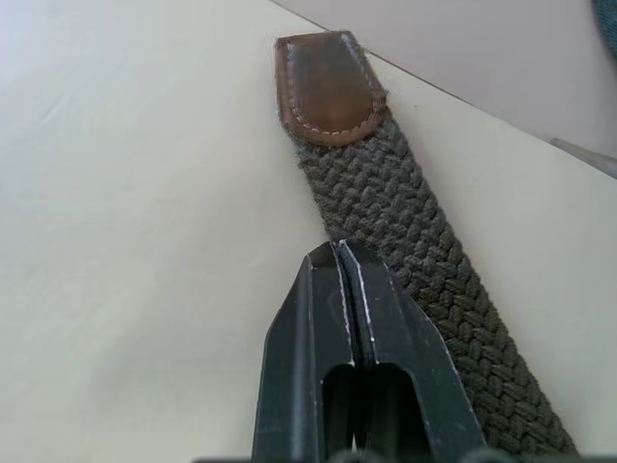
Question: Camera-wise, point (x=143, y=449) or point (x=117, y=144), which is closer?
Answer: point (x=143, y=449)

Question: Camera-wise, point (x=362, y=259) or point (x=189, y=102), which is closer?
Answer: point (x=362, y=259)

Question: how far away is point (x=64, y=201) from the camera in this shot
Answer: 10 cm

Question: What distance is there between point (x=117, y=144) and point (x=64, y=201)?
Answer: 2 cm

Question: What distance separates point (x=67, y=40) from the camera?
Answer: 12 cm

